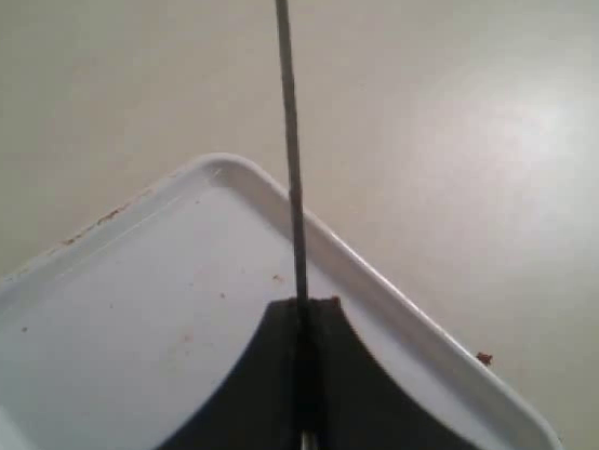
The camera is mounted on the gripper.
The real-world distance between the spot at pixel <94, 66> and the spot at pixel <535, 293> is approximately 320 millimeters.
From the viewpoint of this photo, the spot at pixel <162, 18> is 396 millimeters away.
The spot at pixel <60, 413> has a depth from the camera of 237 millimeters.
